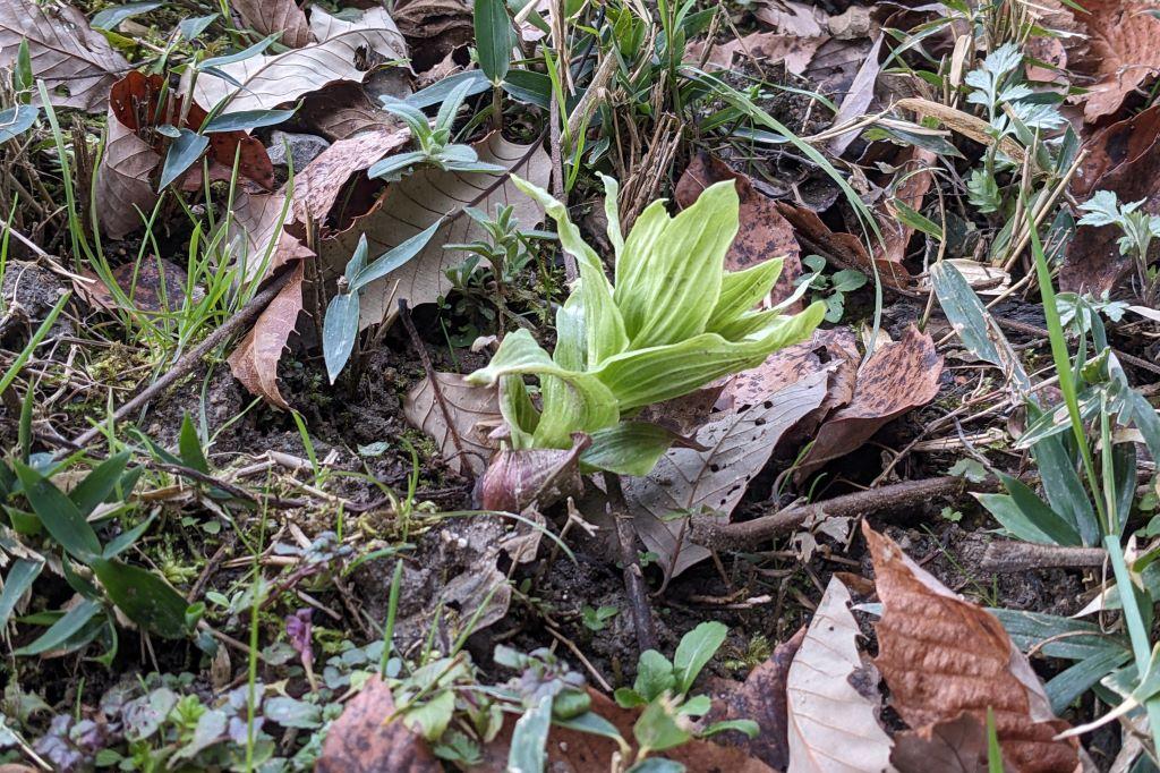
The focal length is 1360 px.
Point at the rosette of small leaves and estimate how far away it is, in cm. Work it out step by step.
Location: (641, 330)
Opposite edges: (513, 438), (735, 232)
Apparent size = √((735 - 513)² + (438 - 232)²) = 303 px
True size ≈ 10.5 cm
Distance = focal length × true size / apparent size = 1360 × 10.5 / 303 = 47.1 cm
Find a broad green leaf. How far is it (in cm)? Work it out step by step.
Location: (590, 282)
Opposite edges: (514, 176), (616, 351)
Apparent size = √((616 - 514)² + (351 - 176)²) = 203 px
True size ≈ 7.0 cm
Distance = focal length × true size / apparent size = 1360 × 7.0 / 203 = 46.9 cm
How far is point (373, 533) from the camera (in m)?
0.467
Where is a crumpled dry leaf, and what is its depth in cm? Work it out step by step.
Location: (960, 663)
Opposite edges: (862, 524), (1062, 770)
Apparent size = √((1062 - 862)² + (770 - 524)²) = 317 px
True size ≈ 10.1 cm
Distance = focal length × true size / apparent size = 1360 × 10.1 / 317 = 43.3 cm
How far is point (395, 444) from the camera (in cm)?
53.0
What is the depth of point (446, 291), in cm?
57.6
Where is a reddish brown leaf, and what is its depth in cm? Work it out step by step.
Location: (755, 224)
Opposite edges: (693, 159), (800, 307)
Apparent size = √((800 - 693)² + (307 - 159)²) = 183 px
True size ≈ 8.3 cm
Distance = focal length × true size / apparent size = 1360 × 8.3 / 183 = 61.7 cm
